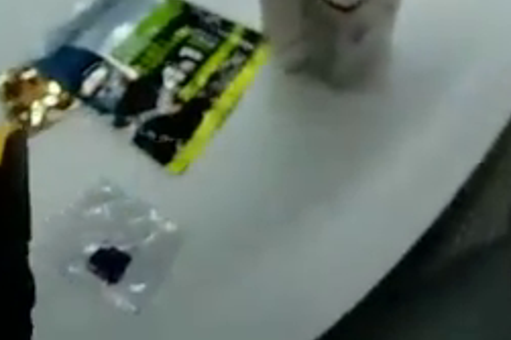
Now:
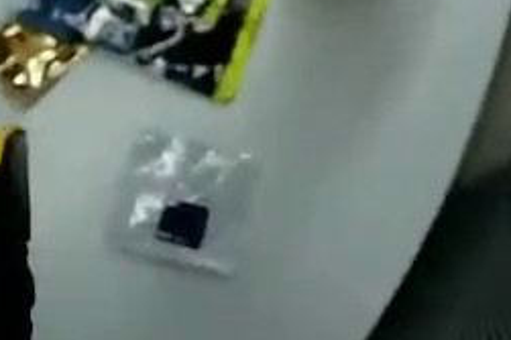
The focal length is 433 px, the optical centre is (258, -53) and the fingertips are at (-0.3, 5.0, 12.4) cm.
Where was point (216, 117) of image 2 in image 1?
[165, 184]
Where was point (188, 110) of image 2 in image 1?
[146, 173]
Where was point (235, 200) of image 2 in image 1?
[157, 257]
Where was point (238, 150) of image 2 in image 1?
[170, 218]
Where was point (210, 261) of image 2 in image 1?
[120, 299]
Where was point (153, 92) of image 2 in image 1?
[122, 152]
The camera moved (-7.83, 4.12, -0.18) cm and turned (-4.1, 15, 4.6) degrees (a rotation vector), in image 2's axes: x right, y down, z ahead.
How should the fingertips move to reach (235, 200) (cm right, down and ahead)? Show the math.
Same point in image 1: (157, 257)
Lens distortion: too large to triangulate
Depth by eye ~ 18.0 cm
Right of the camera ~ -1.1 cm
Down from the camera ~ 12.0 cm
From the fingertips = (right, down, depth) - fingertips = (-1.1, 12.0, 18.0) - (-0.3, 5.0, 12.4) = (-0.8, 7.0, 5.6) cm
Would closing now pinch that exact spot? no
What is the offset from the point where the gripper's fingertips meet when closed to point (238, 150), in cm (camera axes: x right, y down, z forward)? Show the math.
Same point in image 1: (170, 218)
Lens distortion: significant, but it mostly cancels in the depth
Corrected for the turn = (170, 218) rotated by (4.1, -15, -4.6) degrees = (72, 208)
Disparity in x = 72 - 238 = -166 px
Pixels from centre = 72 - 258 = -186 px
Depth = (focal length * move right - pixels from centre * move ahead) / disparity = (433 * (-7.83) - (-186) * (-0.18)) / (-166) = (-3390.39 - 33.48) / (-166) = -3423.87 / (-166) = 20.6 cm
Right of the camera ~ -1.0 cm
Down from the camera ~ 10.5 cm
From the fingertips = (right, down, depth) - fingertips = (-1.0, 10.5, 20.6) - (-0.3, 5.0, 12.4) = (-0.7, 5.5, 8.2) cm
Would closing now pinch that exact spot? no
